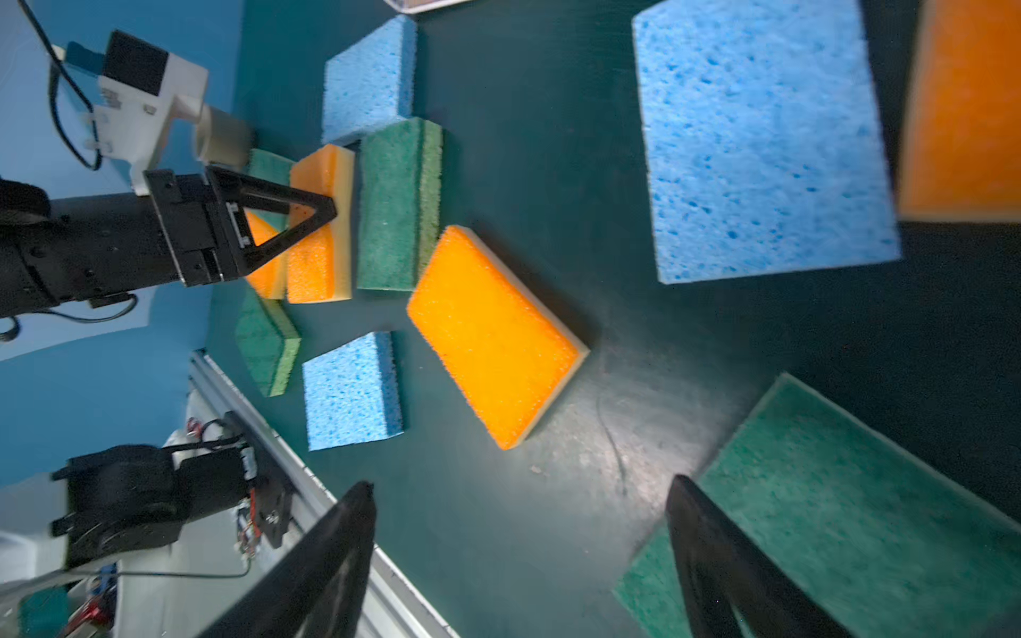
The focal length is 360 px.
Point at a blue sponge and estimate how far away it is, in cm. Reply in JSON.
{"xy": [760, 116], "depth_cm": 14.2}
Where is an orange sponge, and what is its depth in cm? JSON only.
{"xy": [512, 355], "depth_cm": 19.9}
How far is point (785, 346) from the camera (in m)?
0.143
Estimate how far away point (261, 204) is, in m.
0.249
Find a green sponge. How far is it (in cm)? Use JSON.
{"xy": [402, 151], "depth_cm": 25.7}
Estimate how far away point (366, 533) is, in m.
0.093
